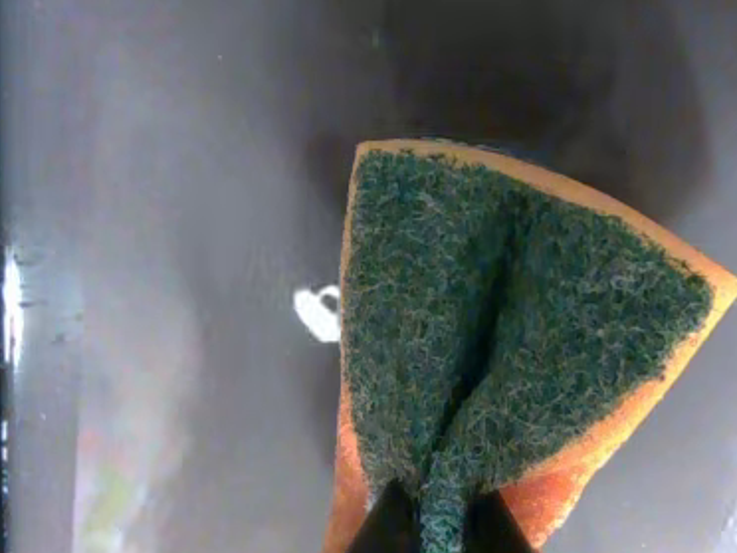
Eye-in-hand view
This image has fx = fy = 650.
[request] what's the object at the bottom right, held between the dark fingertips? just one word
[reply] sponge
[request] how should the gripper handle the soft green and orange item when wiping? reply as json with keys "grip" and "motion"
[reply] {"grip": "firm pinch near the middle", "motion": "light, even strokes with the flat side down"}
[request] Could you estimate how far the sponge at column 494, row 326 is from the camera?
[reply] ~3.6 inches
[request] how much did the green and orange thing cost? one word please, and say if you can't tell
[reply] unknown
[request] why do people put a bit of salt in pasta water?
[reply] it seasons the pasta while it cooks.
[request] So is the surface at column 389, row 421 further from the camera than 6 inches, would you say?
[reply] No
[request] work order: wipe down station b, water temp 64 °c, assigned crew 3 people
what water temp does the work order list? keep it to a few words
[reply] 64 °c
